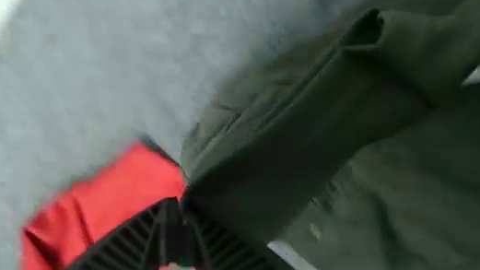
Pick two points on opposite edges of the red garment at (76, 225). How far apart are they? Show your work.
Actual size ≈ 14.5 cm
Opposite edges: (19, 266), (170, 159)
Size in the image = √((170 - 19)² + (266 - 159)²) = 185 px
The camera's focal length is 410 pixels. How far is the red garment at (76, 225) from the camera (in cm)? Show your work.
Distance from the camera = focal length · actual size / size in the image = 410 · 14.5 / 185 = 32.1 cm
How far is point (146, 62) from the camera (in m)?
0.321
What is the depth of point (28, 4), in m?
0.380
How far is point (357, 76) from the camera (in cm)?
19.9
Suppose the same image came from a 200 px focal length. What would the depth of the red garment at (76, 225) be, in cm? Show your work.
Distance from the camera = focal length · actual size / size in the image = 200 · 14.5 / 185 = 15.7 cm
